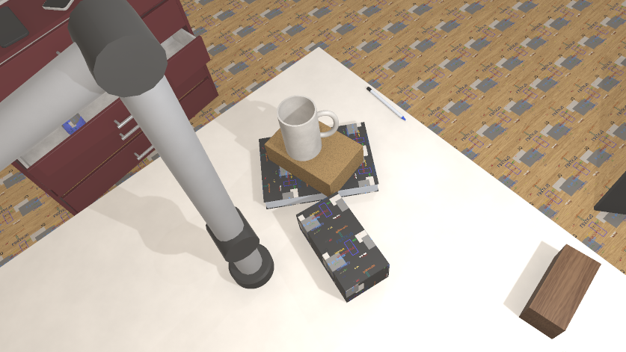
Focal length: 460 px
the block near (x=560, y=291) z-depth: 734mm.
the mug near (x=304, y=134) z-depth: 813mm.
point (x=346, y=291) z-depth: 769mm.
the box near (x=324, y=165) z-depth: 871mm.
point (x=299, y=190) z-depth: 914mm.
